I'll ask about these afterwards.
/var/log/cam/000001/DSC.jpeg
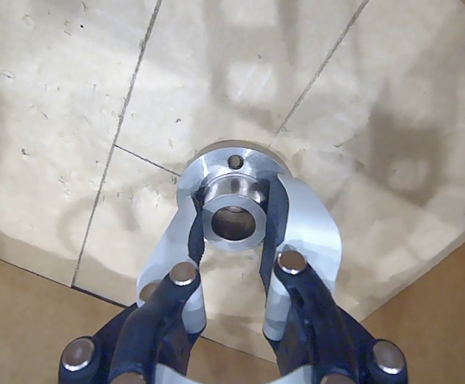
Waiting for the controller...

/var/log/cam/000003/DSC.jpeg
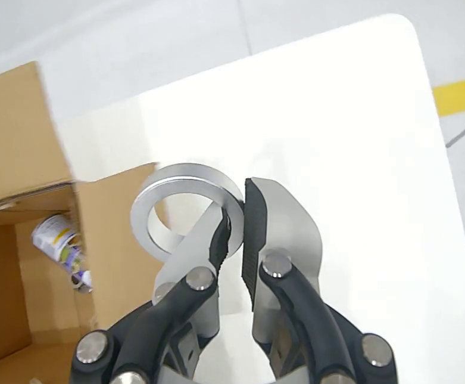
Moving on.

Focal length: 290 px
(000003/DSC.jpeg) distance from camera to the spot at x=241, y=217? 119 millimetres
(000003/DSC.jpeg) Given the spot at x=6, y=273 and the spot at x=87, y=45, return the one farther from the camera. the spot at x=87, y=45
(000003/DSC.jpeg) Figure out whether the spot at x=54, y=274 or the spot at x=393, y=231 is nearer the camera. the spot at x=393, y=231
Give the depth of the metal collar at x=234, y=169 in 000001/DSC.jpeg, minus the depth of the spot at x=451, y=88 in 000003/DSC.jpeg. -705 millimetres
